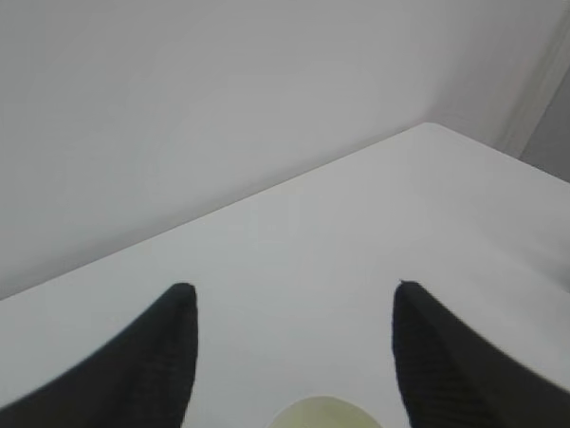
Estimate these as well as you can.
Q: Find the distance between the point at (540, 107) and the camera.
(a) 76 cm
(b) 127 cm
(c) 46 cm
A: (b) 127 cm
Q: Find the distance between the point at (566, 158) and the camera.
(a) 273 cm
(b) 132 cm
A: (b) 132 cm
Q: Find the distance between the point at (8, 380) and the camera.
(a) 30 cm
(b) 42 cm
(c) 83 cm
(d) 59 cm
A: (a) 30 cm
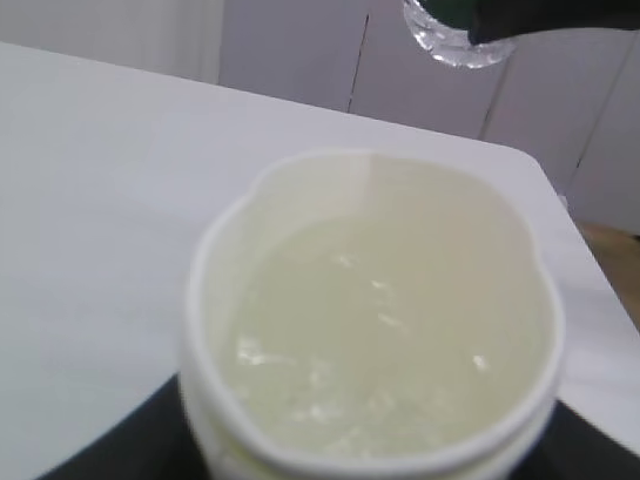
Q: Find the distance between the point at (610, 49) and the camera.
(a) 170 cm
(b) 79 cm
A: (a) 170 cm
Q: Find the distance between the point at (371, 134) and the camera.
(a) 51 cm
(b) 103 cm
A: (a) 51 cm
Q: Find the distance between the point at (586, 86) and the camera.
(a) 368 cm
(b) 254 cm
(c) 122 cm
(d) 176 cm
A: (d) 176 cm
